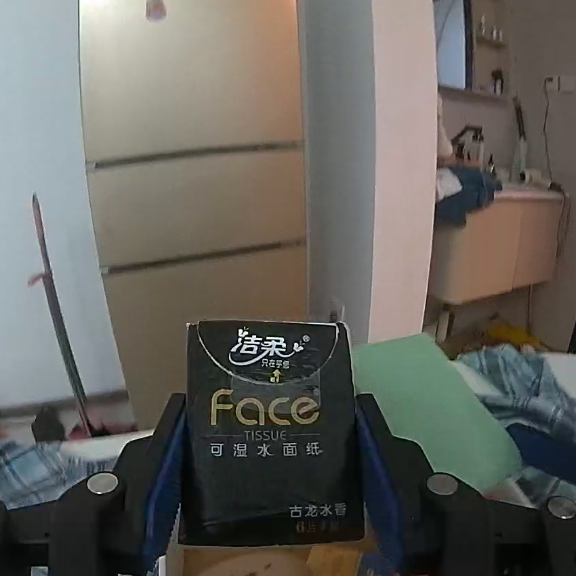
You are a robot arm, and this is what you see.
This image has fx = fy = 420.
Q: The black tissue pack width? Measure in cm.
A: ~4.4 centimeters
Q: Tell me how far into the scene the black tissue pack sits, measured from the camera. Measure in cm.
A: ~9.8 centimeters
